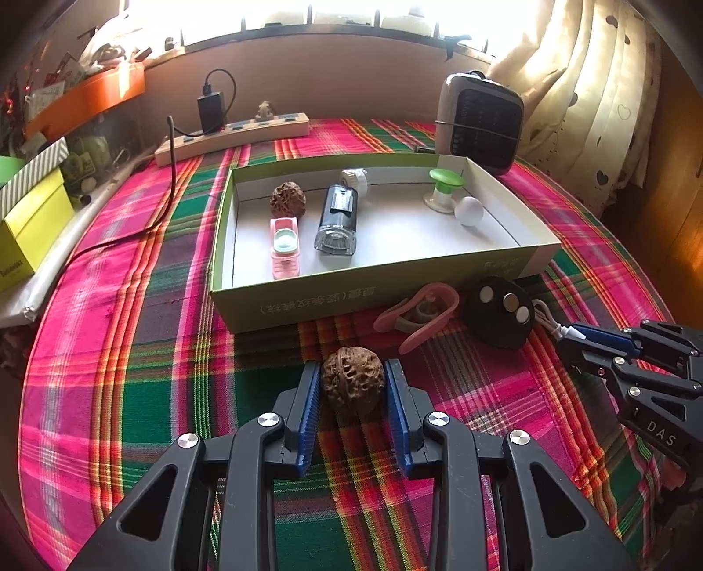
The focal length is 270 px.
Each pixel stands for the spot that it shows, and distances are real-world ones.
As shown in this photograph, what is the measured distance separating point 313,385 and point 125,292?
0.17 m

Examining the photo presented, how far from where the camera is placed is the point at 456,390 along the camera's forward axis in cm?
12.7

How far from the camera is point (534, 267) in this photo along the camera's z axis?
0.574ft

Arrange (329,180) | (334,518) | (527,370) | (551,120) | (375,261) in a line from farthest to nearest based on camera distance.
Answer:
1. (551,120)
2. (329,180)
3. (375,261)
4. (527,370)
5. (334,518)

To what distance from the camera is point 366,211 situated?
21.8 cm

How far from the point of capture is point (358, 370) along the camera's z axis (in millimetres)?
107

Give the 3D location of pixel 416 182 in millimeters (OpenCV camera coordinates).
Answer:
(67, -120, 258)

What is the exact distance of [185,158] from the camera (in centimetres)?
32.1

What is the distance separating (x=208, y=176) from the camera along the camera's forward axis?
0.876 ft

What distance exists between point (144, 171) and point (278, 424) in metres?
0.47

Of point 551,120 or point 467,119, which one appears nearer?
point 467,119

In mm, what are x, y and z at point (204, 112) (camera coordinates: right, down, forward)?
(-223, -282, 294)

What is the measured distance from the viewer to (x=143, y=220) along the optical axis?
0.21 meters

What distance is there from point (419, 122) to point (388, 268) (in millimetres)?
533

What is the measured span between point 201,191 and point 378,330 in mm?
240

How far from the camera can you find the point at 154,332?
136 mm

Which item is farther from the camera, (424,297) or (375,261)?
(375,261)

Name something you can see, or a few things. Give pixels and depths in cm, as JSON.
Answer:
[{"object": "green stand", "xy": [444, 188], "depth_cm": 21.5}, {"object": "power strip", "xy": [232, 136], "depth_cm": 32.5}, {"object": "pink clip", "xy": [417, 314], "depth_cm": 14.0}, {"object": "white ball", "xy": [469, 210], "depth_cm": 20.5}, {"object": "green box", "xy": [351, 303], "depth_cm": 14.4}, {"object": "brown walnut", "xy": [353, 388], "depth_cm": 10.4}]
